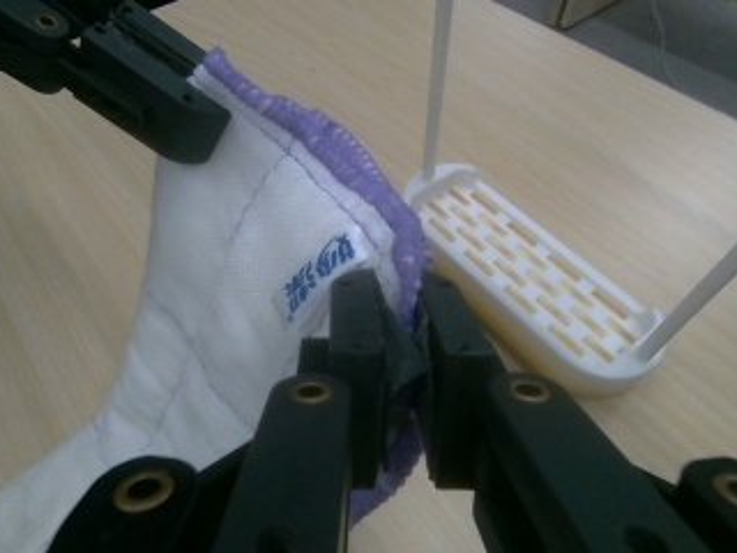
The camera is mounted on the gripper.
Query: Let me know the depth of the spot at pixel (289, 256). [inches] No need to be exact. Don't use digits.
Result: four inches
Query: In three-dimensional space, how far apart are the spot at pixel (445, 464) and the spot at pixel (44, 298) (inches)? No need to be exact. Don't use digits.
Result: twelve inches
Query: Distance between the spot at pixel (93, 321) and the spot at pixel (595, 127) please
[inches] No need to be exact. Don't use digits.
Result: fifteen inches
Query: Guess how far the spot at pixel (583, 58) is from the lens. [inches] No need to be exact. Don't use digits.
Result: seventeen inches
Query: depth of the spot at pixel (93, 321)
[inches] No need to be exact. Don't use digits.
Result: eleven inches
